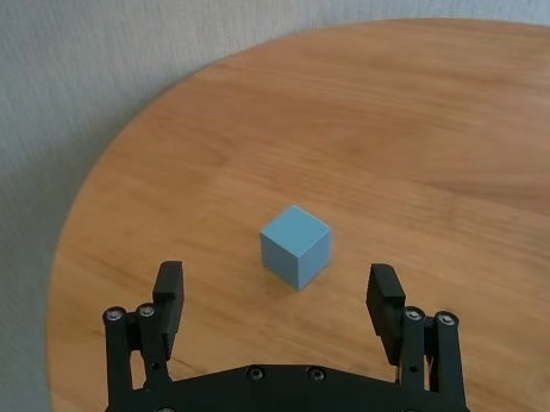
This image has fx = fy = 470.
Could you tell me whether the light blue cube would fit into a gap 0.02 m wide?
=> no
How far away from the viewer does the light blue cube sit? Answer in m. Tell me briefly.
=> Seen from the camera, the light blue cube lies at a depth of 0.261 m.
